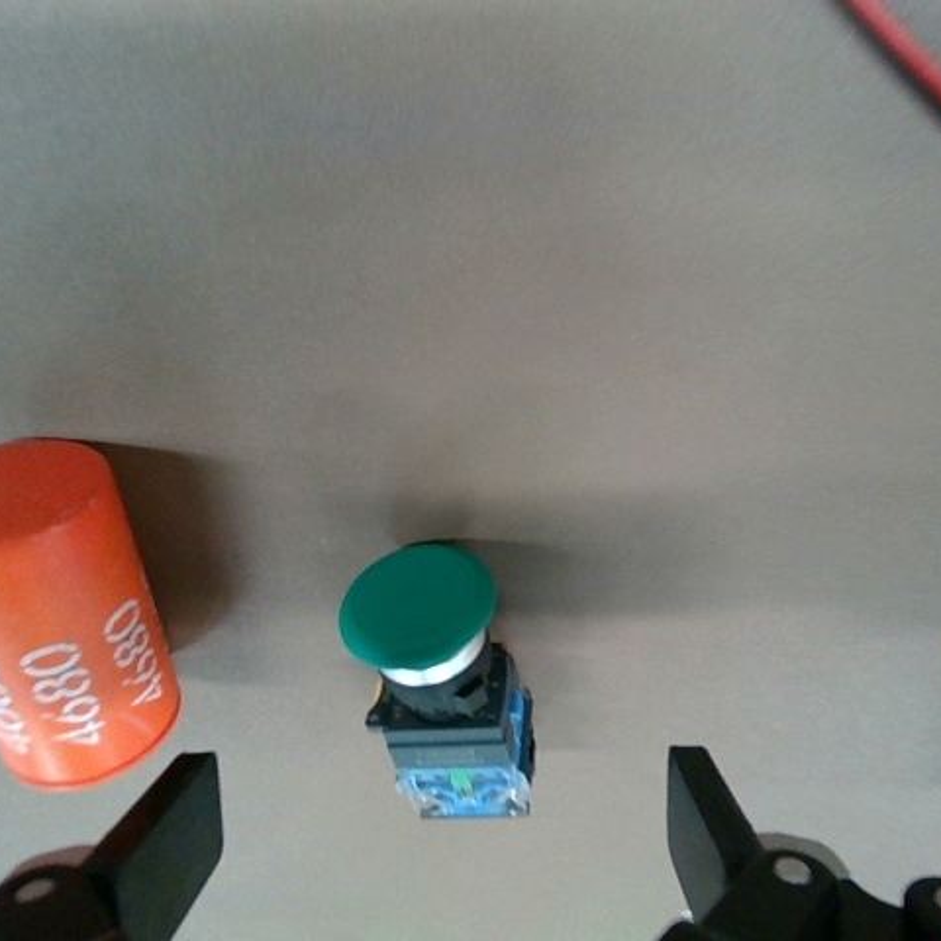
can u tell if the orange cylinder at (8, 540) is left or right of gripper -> left
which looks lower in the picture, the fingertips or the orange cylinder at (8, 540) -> the fingertips
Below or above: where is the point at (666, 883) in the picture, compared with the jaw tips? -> below
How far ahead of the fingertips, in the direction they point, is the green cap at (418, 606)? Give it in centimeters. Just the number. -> 2.2
